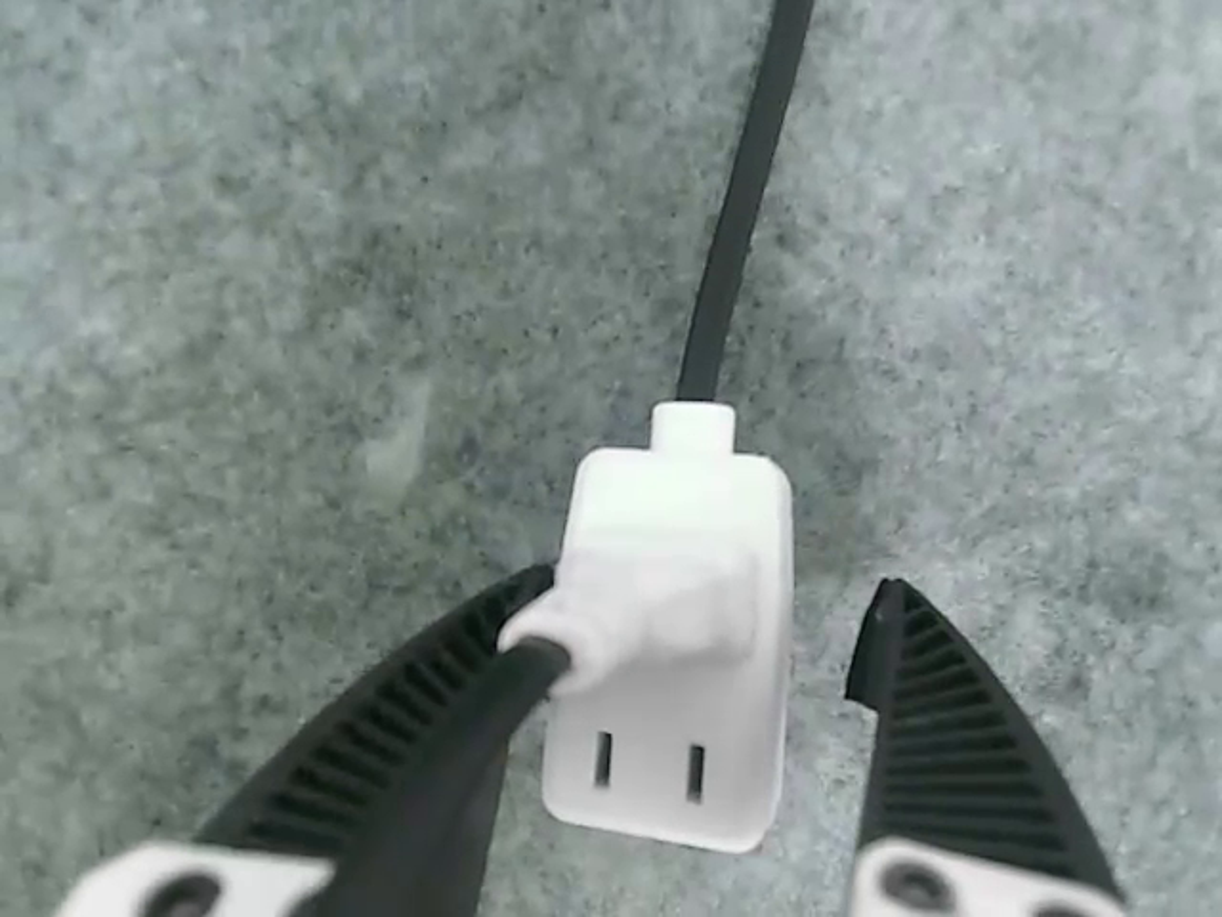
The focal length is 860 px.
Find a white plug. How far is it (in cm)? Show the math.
Location: (697, 516)
Edge pixels: (634, 834), (659, 405)
Span in pixels = √((659 - 634)² + (834 - 405)²) = 430 px
True span ≈ 5.6 cm
Distance from the camera = focal length × true span / span in pixels = 860 × 5.6 / 430 = 11.2 cm
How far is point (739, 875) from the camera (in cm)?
14.0
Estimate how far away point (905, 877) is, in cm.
7.4
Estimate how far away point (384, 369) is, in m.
0.131
